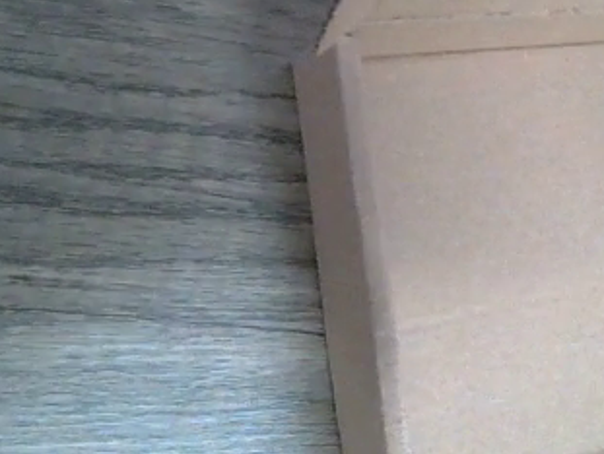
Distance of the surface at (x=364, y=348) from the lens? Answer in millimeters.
163 millimeters
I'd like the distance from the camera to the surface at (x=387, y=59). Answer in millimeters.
192 millimeters
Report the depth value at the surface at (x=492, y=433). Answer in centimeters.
20.4 centimeters
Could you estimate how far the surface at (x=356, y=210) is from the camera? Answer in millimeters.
157 millimeters
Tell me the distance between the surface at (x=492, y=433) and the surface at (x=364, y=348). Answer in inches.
2.5 inches
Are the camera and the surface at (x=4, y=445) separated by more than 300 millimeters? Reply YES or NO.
NO
